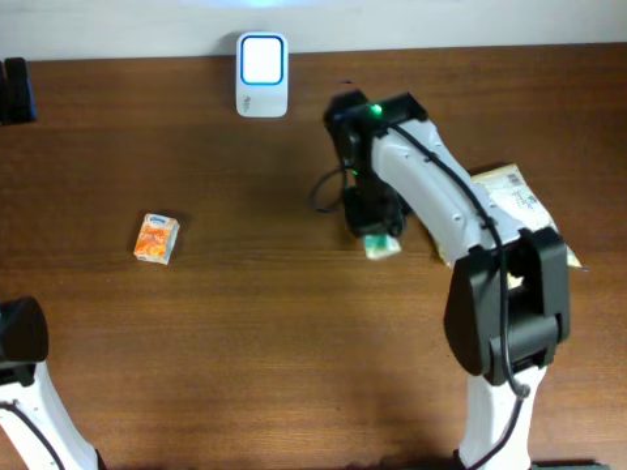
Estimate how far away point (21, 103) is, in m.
0.608
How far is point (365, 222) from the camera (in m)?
0.791
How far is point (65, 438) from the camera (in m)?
0.627
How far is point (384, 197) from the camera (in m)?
0.749
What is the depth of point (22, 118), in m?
0.609
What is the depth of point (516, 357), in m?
0.526
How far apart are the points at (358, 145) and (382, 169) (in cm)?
3.8
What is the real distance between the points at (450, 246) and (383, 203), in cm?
20.5
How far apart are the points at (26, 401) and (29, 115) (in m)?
0.284
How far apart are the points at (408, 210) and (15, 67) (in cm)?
49.7
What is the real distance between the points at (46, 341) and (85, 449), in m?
0.178
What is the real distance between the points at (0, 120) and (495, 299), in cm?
49.1
